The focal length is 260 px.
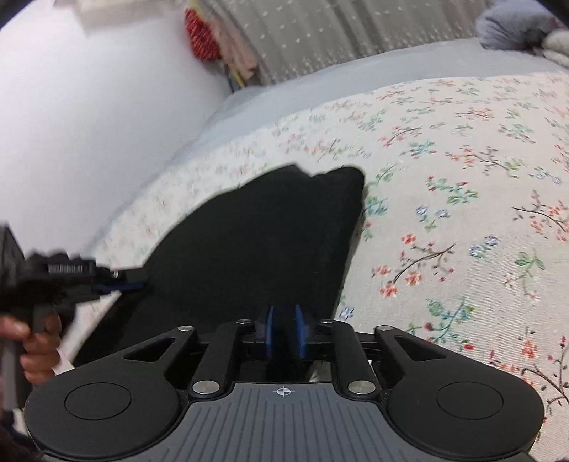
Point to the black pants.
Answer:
[249,249]

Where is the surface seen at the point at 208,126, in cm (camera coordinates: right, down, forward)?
(-37.0, -58.4, 115.0)

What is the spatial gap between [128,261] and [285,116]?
523 millimetres

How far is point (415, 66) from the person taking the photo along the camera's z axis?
602 millimetres

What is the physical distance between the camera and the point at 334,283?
186mm

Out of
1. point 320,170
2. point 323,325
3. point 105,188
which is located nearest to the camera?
point 323,325

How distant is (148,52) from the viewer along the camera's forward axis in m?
1.465

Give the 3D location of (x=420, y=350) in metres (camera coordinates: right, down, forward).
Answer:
(0.044, 0.033, 0.074)

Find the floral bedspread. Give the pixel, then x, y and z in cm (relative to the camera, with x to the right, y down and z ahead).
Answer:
(462,213), at (15.0, -2.9, 18.8)

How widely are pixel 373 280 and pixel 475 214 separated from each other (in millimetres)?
109

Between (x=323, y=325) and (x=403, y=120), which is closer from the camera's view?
(x=323, y=325)

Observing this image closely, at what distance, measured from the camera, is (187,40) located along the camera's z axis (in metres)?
1.771

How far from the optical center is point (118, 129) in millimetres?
1360

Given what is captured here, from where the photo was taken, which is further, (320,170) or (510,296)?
(320,170)

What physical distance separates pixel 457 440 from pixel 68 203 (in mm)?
1666

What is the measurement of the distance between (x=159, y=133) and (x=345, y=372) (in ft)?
6.548

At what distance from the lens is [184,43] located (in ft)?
5.715

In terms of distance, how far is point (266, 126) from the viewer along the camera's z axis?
0.646 m

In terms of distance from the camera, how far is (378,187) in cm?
26.3
